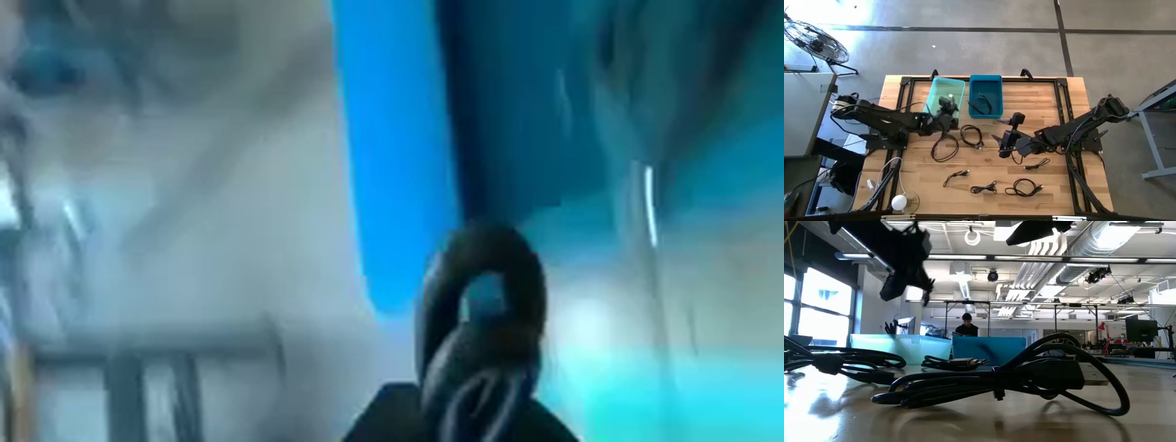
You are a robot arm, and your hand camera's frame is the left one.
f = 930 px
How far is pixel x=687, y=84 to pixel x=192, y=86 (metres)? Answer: 3.11 m
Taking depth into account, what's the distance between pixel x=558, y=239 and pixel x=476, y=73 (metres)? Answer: 0.09 m
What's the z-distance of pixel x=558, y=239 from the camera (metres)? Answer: 0.39 m
